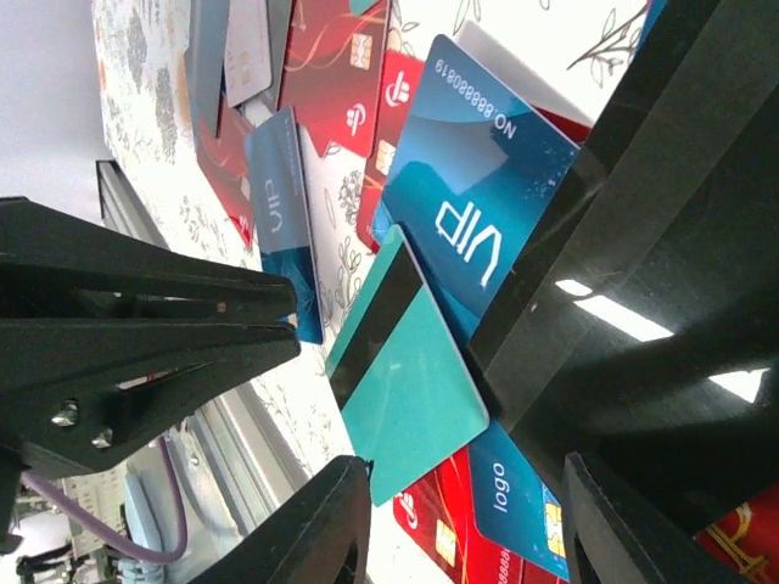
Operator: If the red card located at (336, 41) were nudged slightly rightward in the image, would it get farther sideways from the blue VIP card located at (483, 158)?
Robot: No.
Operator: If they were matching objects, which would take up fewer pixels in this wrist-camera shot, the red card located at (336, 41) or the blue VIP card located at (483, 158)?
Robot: The red card.
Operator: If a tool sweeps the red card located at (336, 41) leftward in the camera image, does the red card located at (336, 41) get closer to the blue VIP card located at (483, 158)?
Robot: No.
